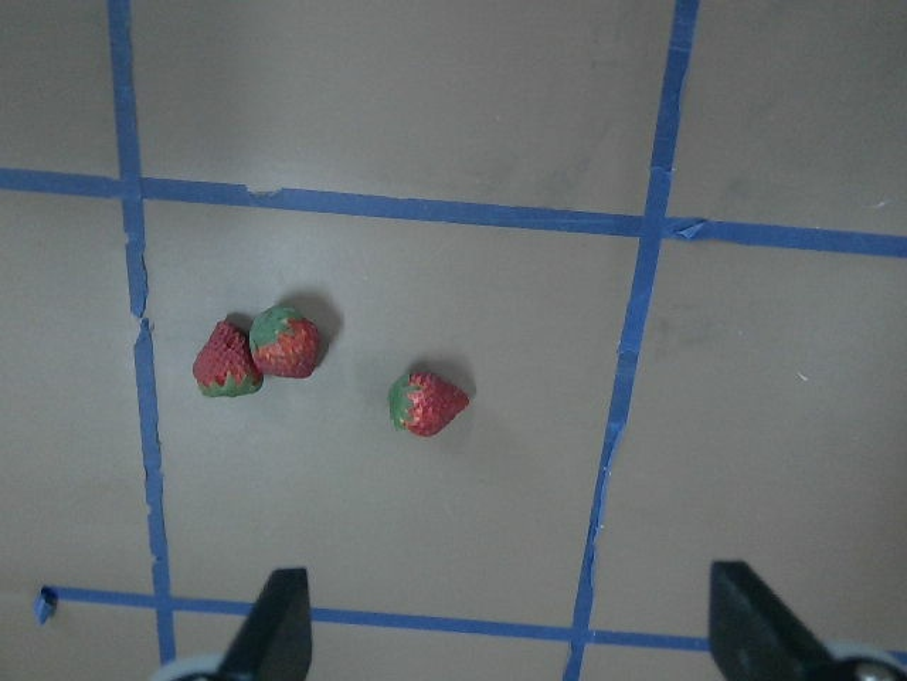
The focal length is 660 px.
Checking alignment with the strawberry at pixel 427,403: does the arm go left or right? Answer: Confirmed: left.
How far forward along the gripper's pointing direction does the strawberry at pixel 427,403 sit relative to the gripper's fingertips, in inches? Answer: It's 5.9 in.
